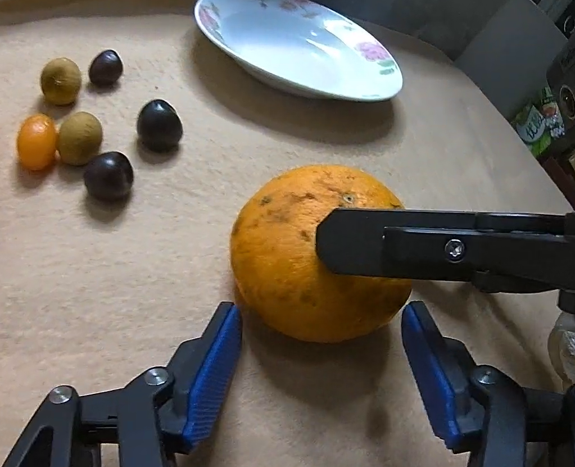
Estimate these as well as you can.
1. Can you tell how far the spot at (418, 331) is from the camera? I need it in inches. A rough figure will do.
4 inches
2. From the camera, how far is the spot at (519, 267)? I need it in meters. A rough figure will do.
0.06 meters
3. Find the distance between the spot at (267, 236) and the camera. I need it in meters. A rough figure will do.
0.11 meters
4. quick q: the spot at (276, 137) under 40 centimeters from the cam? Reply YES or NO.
YES
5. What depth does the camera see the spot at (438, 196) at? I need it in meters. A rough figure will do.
0.23 meters
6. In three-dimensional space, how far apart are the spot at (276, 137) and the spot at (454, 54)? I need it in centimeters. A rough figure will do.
42 centimeters
